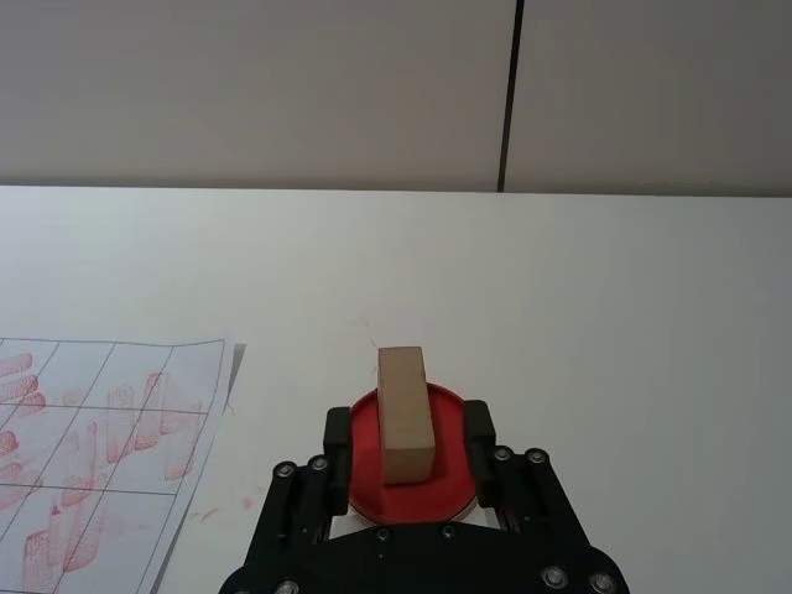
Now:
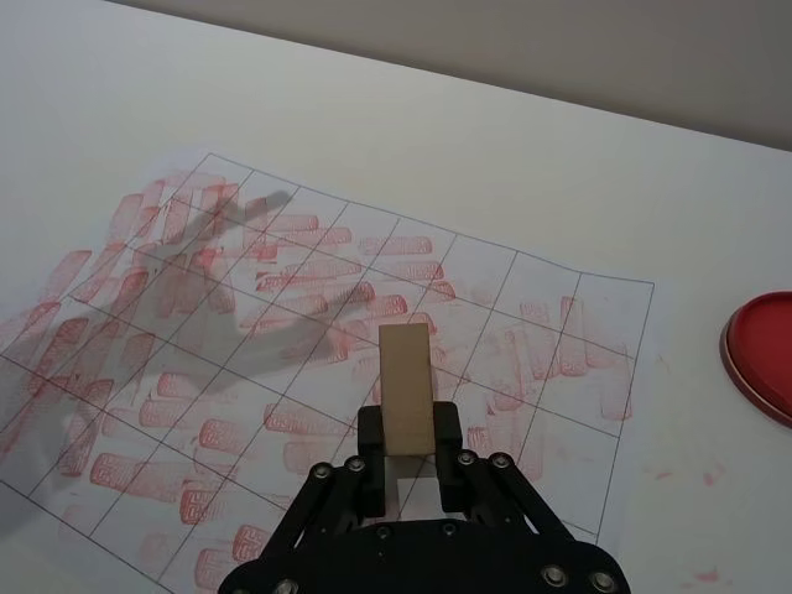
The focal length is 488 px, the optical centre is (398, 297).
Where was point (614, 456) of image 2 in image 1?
[171, 513]
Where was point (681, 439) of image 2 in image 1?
[236, 479]
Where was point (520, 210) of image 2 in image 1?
[122, 309]
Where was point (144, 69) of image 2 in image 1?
out of view
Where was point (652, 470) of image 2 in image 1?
[204, 516]
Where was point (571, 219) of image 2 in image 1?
[166, 306]
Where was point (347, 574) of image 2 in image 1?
on the gripper
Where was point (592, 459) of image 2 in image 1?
[148, 523]
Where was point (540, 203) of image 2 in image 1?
[141, 298]
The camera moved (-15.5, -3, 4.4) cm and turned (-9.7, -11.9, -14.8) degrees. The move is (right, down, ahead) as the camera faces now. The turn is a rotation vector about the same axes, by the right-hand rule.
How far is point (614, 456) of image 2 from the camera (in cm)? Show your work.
Match in image 1: (171, 513)
Lens distortion: small
Corrected for the turn = (171, 513) rotated by (9.7, 11.9, 14.8) degrees = (261, 365)
Disparity in x = 261 − 614 = -353 px
Pixels from centre = 261 − 398 = -137 px
Depth = (focal length × move right − pixels from centre × move ahead) / disparity = (488 × (-15.5) − (-137) × 4.4) / (-353) = (-7564 − (-602.8)) / (-353) = -6961.2 / (-353) = 19.7 cm
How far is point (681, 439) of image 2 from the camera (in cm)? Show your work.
Match in image 1: (236, 479)
Lens distortion: small
Corrected for the turn = (236, 479) rotated by (9.7, 11.9, 14.8) degrees = (319, 353)
Disparity in x = 319 − 681 = -362 px
Pixels from centre = 319 − 398 = -79 px
Depth = (focal length × move right − pixels from centre × move ahead) / disparity = (488 × (-15.5) − (-79) × 4.4) / (-362) = (-7564 − (-347.6)) / (-362) = -7216.4 / (-362) = 19.9 cm
